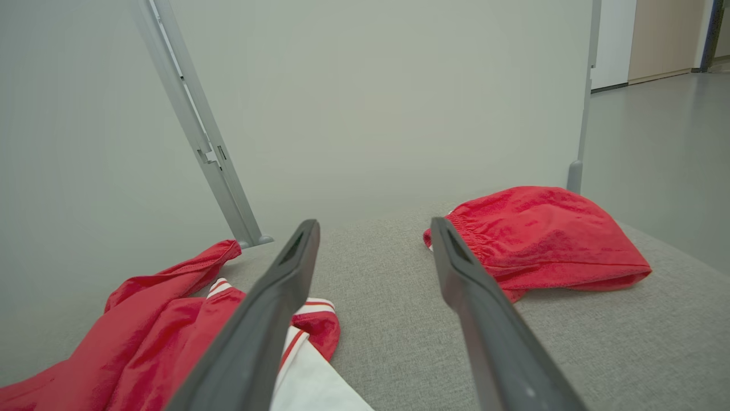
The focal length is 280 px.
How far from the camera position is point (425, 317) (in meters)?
0.261

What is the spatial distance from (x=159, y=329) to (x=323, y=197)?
20.31 inches

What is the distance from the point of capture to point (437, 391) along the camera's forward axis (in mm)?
204

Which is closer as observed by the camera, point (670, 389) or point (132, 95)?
point (670, 389)

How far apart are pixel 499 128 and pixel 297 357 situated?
2.421ft

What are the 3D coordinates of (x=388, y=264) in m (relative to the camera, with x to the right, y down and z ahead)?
(0.030, 0.071, 0.343)

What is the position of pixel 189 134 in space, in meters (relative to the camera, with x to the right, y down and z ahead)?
(-0.408, -0.167, 0.657)

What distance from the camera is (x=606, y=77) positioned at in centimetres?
286.9

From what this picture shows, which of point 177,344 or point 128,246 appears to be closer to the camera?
point 177,344

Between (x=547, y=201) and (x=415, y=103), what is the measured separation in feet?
1.459

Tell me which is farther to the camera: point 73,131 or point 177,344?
point 73,131

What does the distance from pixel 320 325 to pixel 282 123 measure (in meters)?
0.537

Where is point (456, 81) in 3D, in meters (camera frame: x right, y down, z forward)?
(0.226, -0.301, 0.679)

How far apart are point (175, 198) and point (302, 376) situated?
67.4 cm

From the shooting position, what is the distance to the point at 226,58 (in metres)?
0.604

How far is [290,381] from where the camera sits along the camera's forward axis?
212 mm

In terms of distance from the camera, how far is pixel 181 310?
288mm

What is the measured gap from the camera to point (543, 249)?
0.253 meters

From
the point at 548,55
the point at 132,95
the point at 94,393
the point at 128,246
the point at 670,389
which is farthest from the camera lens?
the point at 128,246

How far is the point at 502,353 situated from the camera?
6.2cm

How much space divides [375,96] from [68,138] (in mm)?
723

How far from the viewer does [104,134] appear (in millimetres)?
633

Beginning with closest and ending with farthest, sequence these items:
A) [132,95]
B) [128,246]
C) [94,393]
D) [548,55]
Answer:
1. [94,393]
2. [132,95]
3. [548,55]
4. [128,246]
